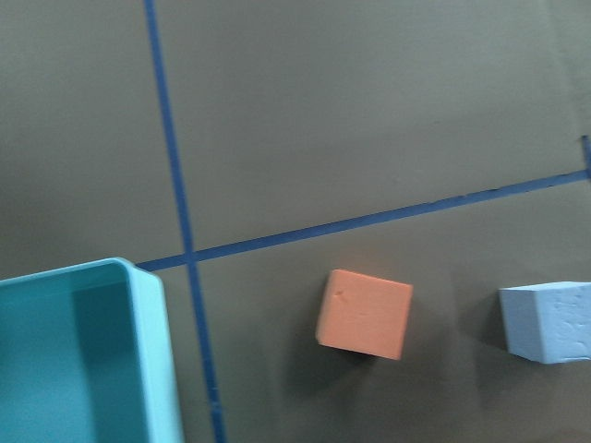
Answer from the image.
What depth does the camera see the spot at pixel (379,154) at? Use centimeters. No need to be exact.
Its depth is about 42 centimeters.
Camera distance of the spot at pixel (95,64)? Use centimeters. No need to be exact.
42 centimeters or so.
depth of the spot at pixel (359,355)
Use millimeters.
The spot at pixel (359,355) sits about 395 millimeters away.
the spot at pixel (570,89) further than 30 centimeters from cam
Yes
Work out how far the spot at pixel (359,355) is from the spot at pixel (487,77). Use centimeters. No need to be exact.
Approximately 30 centimeters.
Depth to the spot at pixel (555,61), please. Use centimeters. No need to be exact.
I'd estimate 44 centimeters.
